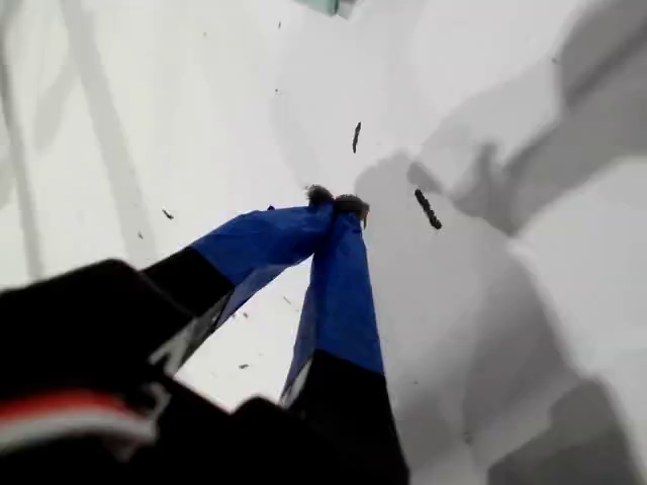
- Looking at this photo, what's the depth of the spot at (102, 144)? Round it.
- About 32 centimeters
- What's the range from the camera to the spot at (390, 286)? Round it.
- About 20 centimeters
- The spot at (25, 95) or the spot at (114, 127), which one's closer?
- The spot at (114, 127)
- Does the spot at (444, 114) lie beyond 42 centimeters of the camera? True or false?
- False
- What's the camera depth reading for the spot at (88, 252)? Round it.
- About 34 centimeters
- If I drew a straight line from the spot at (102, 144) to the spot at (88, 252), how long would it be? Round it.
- About 7 centimeters
